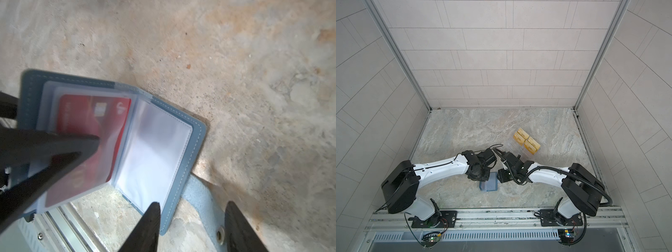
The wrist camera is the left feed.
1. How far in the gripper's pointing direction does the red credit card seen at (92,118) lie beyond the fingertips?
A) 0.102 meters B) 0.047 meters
B
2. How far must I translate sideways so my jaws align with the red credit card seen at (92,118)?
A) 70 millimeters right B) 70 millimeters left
B
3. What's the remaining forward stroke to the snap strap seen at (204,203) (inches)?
0.9 inches.
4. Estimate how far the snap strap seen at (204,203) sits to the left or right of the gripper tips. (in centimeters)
1.3 centimeters right.
